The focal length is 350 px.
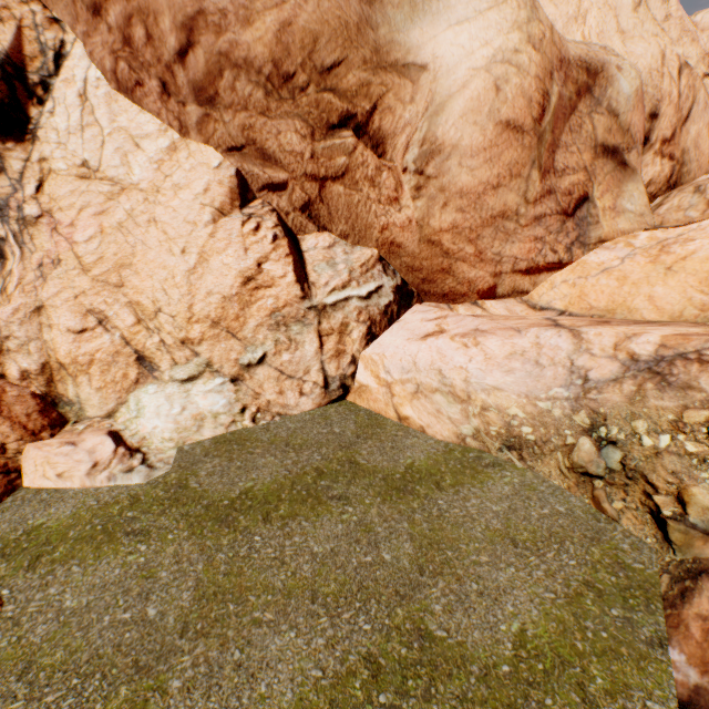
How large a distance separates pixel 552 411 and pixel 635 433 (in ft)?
3.95

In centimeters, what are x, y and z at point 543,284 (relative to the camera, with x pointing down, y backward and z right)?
(-202, -1020, 543)

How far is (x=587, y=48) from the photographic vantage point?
9.23 m

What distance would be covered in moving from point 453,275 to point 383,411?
456 centimetres

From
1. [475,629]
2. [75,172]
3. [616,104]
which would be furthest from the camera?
[616,104]

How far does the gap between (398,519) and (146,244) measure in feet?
27.1

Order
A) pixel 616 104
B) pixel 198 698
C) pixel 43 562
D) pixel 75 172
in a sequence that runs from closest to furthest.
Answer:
pixel 198 698, pixel 43 562, pixel 75 172, pixel 616 104

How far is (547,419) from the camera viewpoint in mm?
6320

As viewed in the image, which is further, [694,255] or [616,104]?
[616,104]

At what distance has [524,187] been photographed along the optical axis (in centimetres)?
874

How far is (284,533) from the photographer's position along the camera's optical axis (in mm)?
5281

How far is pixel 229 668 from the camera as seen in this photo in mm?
3775

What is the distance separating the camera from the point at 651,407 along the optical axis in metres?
5.12

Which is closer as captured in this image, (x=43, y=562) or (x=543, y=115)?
(x=43, y=562)

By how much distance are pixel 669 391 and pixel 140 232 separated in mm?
10910

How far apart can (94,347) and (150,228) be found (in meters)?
3.15

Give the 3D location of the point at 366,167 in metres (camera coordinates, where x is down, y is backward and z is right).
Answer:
(-4.63, -8.79, 0.29)

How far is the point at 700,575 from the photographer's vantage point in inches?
169

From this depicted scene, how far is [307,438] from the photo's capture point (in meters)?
7.40

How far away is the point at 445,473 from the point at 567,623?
2.75 meters

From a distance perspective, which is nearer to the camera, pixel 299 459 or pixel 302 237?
pixel 299 459

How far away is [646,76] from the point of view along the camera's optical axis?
37.1ft

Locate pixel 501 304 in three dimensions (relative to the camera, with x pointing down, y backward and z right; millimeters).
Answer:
(-1481, -10414, 4312)
